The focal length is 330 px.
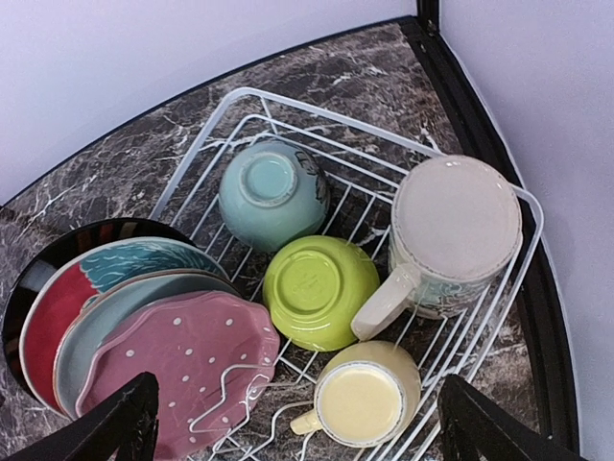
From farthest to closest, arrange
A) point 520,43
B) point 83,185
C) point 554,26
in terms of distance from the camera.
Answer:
point 83,185 → point 520,43 → point 554,26

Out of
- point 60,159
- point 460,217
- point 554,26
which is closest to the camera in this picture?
point 460,217

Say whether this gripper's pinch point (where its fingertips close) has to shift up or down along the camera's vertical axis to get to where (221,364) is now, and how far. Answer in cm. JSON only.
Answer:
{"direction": "down", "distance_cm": 6.7}

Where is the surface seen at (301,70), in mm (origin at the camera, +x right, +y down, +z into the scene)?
(5, -235, 444)

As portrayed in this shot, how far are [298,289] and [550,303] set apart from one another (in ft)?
0.934

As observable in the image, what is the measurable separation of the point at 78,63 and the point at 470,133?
60.2 cm

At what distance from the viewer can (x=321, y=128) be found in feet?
1.317

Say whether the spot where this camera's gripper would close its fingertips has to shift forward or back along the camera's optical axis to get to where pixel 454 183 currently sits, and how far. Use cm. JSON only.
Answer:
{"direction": "forward", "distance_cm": 7.3}

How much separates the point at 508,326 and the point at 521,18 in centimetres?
30.5

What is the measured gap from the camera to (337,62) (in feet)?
1.410

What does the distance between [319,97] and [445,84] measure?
0.175 meters

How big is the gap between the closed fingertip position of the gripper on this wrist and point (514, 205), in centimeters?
14.7

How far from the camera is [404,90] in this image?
383 millimetres

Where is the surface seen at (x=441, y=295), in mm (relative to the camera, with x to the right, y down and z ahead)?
(85, 38, 181)

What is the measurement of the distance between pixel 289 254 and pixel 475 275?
0.169 metres

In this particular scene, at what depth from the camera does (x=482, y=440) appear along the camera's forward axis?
0.214 ft

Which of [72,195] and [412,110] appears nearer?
[412,110]

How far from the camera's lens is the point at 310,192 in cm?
30.6

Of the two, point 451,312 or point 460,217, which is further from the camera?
point 451,312

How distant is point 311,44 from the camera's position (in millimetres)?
472

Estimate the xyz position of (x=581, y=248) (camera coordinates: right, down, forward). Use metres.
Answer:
(0.279, 0.017, 0.241)

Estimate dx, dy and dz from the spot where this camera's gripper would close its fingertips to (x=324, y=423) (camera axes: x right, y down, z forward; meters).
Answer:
(0.016, 0.067, 0.088)

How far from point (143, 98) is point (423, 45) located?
48.6cm

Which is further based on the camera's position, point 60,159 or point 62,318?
point 60,159

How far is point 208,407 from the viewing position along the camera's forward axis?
27.6 cm

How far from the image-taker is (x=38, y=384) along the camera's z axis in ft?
0.613

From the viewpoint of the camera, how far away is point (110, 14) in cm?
35.6
